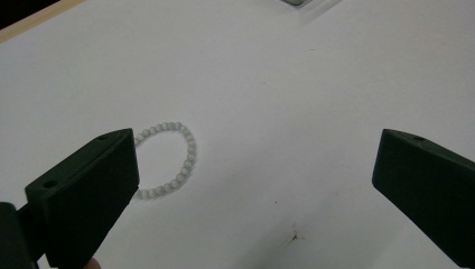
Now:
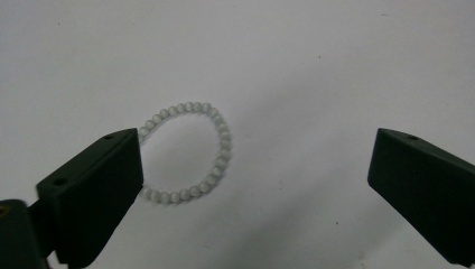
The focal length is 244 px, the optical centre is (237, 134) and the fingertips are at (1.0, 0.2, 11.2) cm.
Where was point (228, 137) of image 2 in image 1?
[194, 145]
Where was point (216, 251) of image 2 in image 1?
[184, 231]
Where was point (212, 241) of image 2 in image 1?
[180, 224]
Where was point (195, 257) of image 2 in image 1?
[167, 237]
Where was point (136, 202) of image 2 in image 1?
[130, 202]
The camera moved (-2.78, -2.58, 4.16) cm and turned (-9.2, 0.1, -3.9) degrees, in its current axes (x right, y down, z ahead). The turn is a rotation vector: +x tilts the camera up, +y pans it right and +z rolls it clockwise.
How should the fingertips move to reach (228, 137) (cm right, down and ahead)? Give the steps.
Match in image 1: (194, 145)
Lens distortion: small
Corrected for the turn = (194, 145) rotated by (9.2, -0.1, 3.9) degrees = (194, 103)
Shift in x = 194 - 228 = -34 px
Pixels from centre = 194 - 237 = -43 px
Depth = (focal length * move right - pixels from centre * move ahead) / shift = (244 * (-2.78) - (-43) * 4.16) / (-34) = (-678.32 - (-178.88)) / (-34) = -499.44 / (-34) = 14.7 cm
Right of the camera = (x - centre x) * depth / focal length = (228 - 237) * 14.7 / 244 = -0.5 cm
Down from the camera = (y - centre y) * depth / focal length = (137 - 134) * 14.7 / 244 = 0.2 cm
Offset = (right, down, depth) - fingertips = (-0.5, 0.2, 14.7) - (1.0, 0.2, 11.2) = (-1.5, 0.0, 3.5) cm
Is that point where the fingertips would close? no
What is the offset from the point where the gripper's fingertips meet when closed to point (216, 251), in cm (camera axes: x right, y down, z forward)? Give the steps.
Match in image 1: (184, 231)
Lens distortion: small
Corrected for the turn = (184, 231) rotated by (9.2, -0.1, 3.9) degrees = (181, 184)
Shift in y = 184 - 251 = -67 px
Pixels from centre = 184 - 134 = 50 px
Depth = (focal length * move down - pixels from centre * move ahead) / shift = (244 * (-2.58) - 50 * 4.16) / (-67) = (-629.52 - 208) / (-67) = -837.52 / (-67) = 12.5 cm
Right of the camera = (x - centre x) * depth / focal length = (216 - 237) * 12.5 / 244 = -1.1 cm
Down from the camera = (y - centre y) * depth / focal length = (251 - 134) * 12.5 / 244 = 6.0 cm
Offset = (right, down, depth) - fingertips = (-1.1, 6.0, 12.5) - (1.0, 0.2, 11.2) = (-2.1, 5.8, 1.3) cm
Is that point where the fingertips would close? no
